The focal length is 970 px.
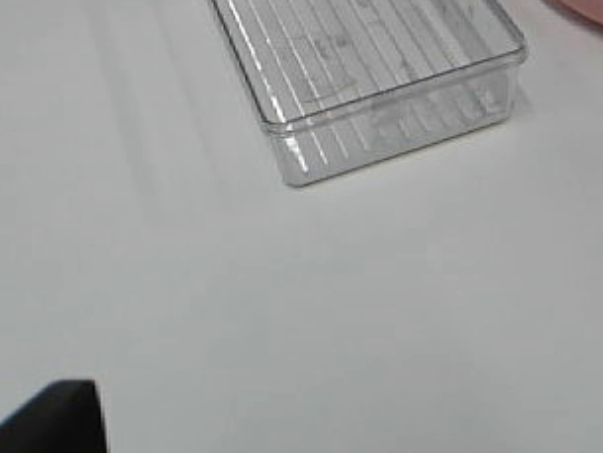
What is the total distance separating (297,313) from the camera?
0.433 m

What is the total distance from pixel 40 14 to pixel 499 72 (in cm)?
28.4

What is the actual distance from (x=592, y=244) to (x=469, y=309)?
67mm

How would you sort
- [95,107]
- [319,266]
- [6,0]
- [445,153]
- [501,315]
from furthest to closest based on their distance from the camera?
[6,0], [95,107], [445,153], [319,266], [501,315]

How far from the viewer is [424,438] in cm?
38.9

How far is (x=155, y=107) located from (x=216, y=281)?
0.408 ft

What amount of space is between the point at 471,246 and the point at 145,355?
0.503 feet

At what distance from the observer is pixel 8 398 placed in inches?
16.68

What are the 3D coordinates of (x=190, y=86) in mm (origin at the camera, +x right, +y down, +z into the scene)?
(-60, -77, 534)

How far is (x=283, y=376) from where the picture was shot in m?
0.414

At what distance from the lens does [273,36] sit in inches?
21.75

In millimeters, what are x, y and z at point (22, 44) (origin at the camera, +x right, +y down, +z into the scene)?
(-160, -105, 570)

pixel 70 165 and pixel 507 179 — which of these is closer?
pixel 507 179

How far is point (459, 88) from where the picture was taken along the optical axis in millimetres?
464

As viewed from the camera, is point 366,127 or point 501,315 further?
point 366,127

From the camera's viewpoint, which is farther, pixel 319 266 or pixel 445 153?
pixel 445 153

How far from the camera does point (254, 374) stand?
41.6 centimetres

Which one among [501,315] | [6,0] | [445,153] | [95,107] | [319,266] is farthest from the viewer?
[6,0]

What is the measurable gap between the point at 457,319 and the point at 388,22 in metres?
0.203

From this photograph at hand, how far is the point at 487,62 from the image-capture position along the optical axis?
454mm

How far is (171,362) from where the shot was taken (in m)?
0.425

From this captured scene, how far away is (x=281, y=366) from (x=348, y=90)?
171 mm

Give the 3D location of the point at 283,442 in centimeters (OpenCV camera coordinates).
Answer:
(-0.7, 8.6, 39.5)
